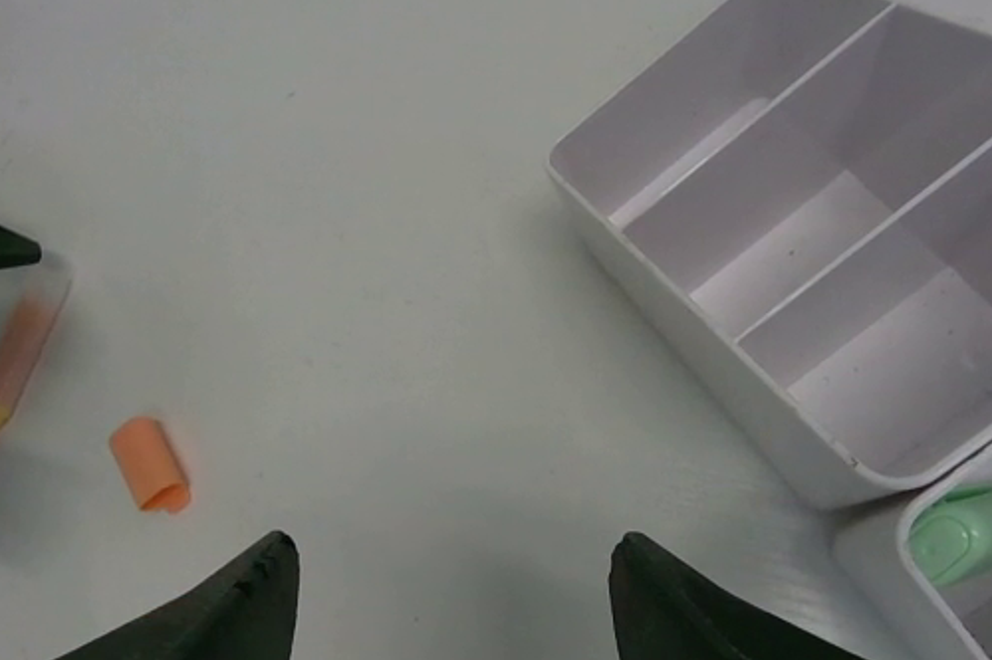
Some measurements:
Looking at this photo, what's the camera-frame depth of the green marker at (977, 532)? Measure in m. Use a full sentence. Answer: The camera is separated from the green marker at (977, 532) by 0.168m.
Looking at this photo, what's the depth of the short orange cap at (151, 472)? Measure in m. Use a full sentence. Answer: The camera is separated from the short orange cap at (151, 472) by 0.343m.
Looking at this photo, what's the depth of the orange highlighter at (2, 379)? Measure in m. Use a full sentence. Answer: The camera is separated from the orange highlighter at (2, 379) by 0.396m.
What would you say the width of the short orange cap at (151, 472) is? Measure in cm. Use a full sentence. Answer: To fit around the short orange cap at (151, 472), the fingers should spread 2.3cm.
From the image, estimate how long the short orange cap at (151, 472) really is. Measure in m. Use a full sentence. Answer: Based on the photo, the length of the short orange cap at (151, 472) is estimated at 0.046m.
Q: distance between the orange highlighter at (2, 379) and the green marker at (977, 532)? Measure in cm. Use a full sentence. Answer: In the real scene, the orange highlighter at (2, 379) and the green marker at (977, 532) are separated by 41.8cm, point to point.
